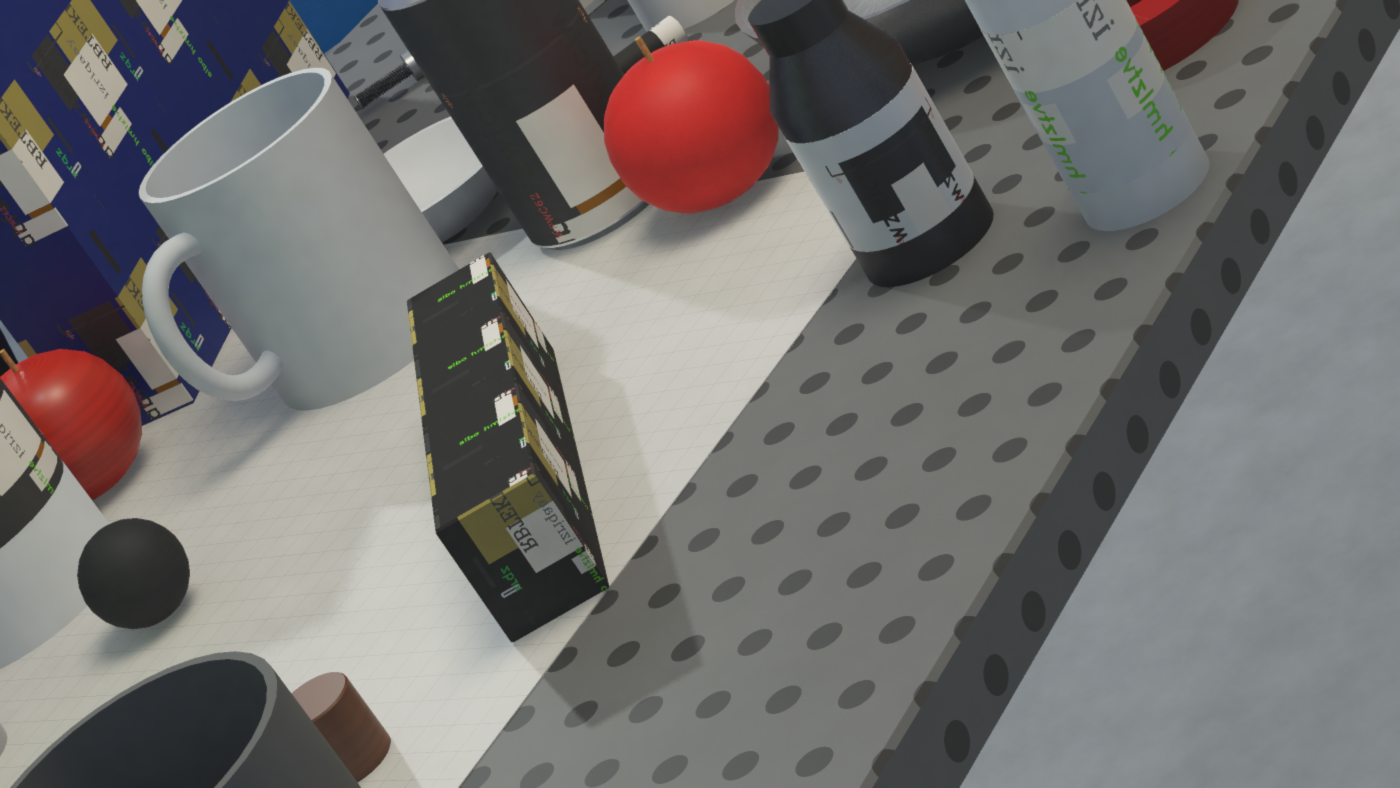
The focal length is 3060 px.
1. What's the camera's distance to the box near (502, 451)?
~0.95 m
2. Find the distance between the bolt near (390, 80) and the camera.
~1.47 m
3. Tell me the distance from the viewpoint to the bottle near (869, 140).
~0.99 m
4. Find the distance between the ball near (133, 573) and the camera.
~1.08 m
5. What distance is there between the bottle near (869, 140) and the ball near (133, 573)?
~0.31 m
